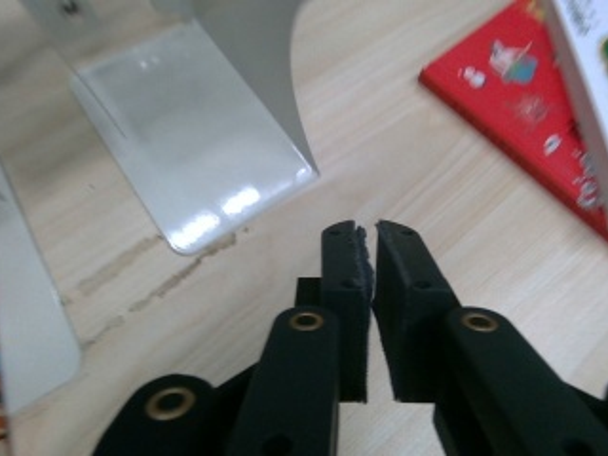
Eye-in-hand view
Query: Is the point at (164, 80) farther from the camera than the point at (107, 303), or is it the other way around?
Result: point at (164, 80)
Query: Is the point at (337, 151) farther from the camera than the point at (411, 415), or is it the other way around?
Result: point at (337, 151)
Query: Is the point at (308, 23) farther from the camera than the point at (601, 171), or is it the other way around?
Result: point at (308, 23)
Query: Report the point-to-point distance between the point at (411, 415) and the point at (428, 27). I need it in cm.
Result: 23.7
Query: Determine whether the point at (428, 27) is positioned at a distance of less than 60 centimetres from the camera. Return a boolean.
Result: True
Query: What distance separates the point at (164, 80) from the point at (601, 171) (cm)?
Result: 25.1
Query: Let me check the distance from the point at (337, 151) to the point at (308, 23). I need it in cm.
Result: 9.8
